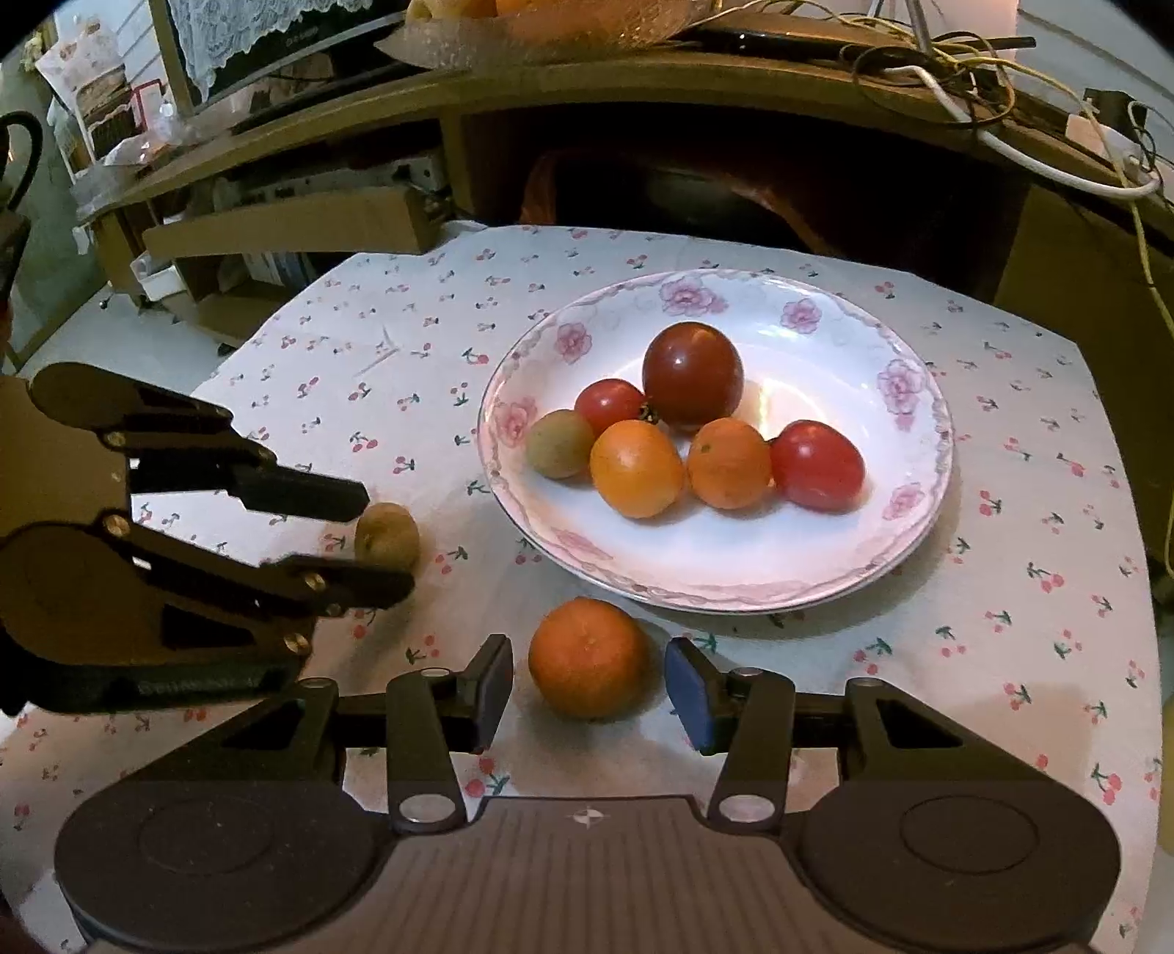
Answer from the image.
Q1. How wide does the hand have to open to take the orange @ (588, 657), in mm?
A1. 34 millimetres.

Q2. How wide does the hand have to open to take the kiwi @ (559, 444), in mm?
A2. 25 millimetres.

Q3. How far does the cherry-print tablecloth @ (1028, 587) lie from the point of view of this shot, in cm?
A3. 16.1 centimetres.

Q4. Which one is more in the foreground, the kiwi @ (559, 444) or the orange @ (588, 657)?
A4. The orange.

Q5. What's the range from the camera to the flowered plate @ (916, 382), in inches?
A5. 7.5 inches.

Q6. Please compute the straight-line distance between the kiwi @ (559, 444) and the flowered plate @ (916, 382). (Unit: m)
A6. 0.147 metres.

